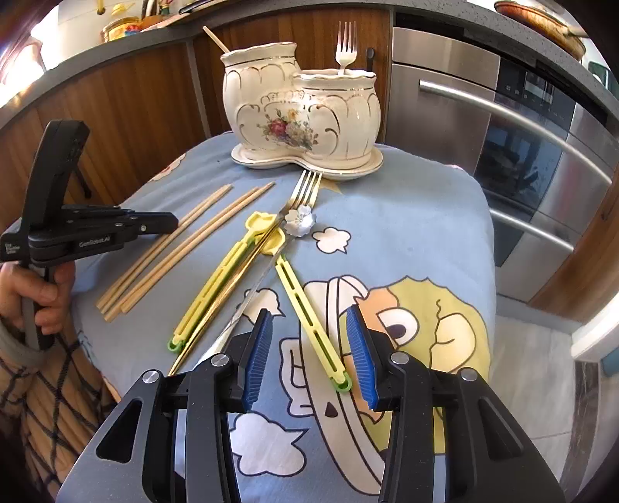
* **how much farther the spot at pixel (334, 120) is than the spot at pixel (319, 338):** 1.9 inches
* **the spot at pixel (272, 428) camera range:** 4.0 inches
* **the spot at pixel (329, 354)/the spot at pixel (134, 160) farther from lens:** the spot at pixel (134, 160)
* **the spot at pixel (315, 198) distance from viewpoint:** 9.0 inches
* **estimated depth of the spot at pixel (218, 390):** 2.4 inches
